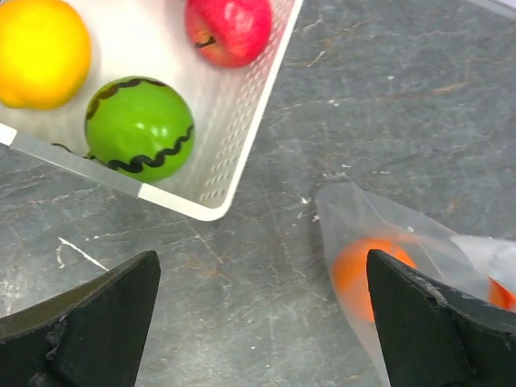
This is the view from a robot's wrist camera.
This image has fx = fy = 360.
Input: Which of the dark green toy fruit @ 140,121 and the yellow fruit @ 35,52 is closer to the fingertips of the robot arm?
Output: Out of the dark green toy fruit @ 140,121 and the yellow fruit @ 35,52, the TCP is closer to the dark green toy fruit.
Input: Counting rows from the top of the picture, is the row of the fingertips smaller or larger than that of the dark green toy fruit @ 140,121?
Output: The row number is larger for the fingertips.
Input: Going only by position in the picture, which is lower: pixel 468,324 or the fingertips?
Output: Pixel 468,324 is lower in the picture.
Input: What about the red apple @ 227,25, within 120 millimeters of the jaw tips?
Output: no
